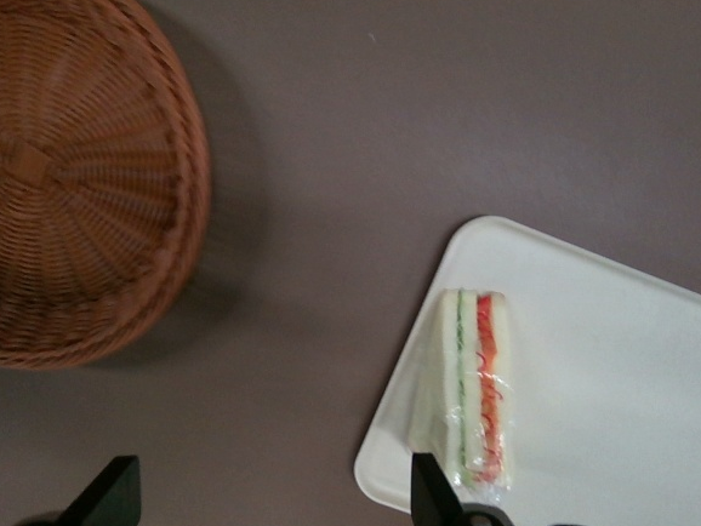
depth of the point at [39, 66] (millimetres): 341
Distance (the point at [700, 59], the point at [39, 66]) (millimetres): 481
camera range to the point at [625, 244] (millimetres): 375
